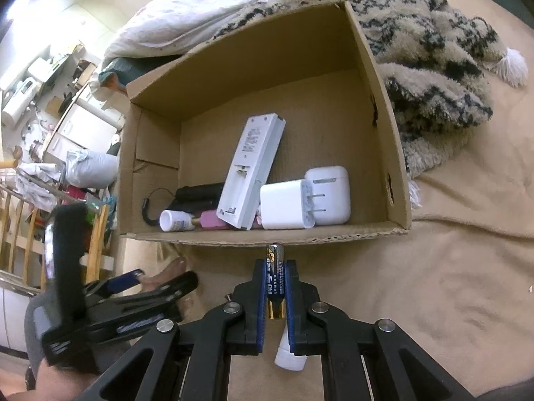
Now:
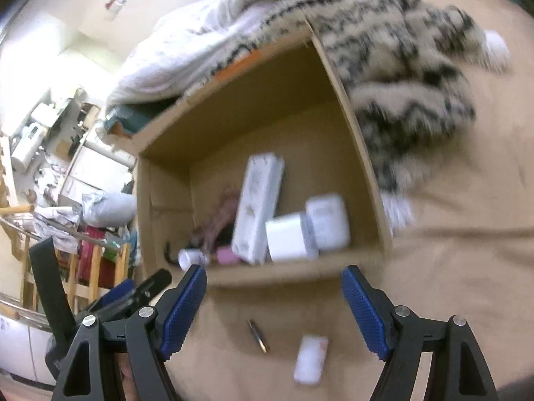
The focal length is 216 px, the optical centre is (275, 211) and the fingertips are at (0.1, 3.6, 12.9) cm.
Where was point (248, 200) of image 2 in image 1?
[241, 160]
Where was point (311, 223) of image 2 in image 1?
[310, 193]
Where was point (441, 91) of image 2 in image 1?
[462, 85]
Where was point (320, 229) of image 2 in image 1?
[319, 200]
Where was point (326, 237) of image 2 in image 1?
[326, 209]
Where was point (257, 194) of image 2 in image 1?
[252, 154]
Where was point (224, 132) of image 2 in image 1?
[226, 88]
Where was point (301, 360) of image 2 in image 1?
[285, 341]
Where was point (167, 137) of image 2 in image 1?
[165, 83]
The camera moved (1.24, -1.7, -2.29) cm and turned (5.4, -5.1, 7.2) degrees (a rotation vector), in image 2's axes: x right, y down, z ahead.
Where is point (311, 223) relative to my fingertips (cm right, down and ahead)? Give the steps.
Match in image 1: (310, 193)
Lens distortion: small
With the camera's turn undone = (310, 193) rotated by (-5.4, 5.1, -7.2) degrees = (329, 208)
Parallax in x = 329 - 311 = 18 px
Pixels from centre = 329 - 275 = 54 px
Depth = (focal length · move right - pixels from centre · move ahead) / parallax = (216 · 1.24 - 54 · (-2.29)) / 18 = (267.84 - (-123.66)) / 18 = 391.5 / 18 = 21.8 cm
Right of the camera = (x - centre x) · depth / focal length = (311 - 275) · 21.8 / 216 = 3.6 cm
Down from the camera = (y - centre y) · depth / focal length = (223 - 211) · 21.8 / 216 = 1.2 cm
From the fingertips = (right, down, depth) - fingertips = (3.6, 1.2, 21.8) - (0.1, 3.6, 12.9) = (3.5, -2.4, 8.9) cm
Between the fingers? no
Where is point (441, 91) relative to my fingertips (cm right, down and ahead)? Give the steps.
Match in image 1: (462, 85)
Lens distortion: too large to triangulate
Estimated depth ≈ 14.0 cm
Right of the camera ≈ 16.4 cm
Down from the camera ≈ -11.9 cm
From the fingertips = (right, down, depth) - fingertips = (16.4, -11.9, 14.0) - (0.1, 3.6, 12.9) = (16.3, -15.5, 1.1) cm
Between the fingers? no
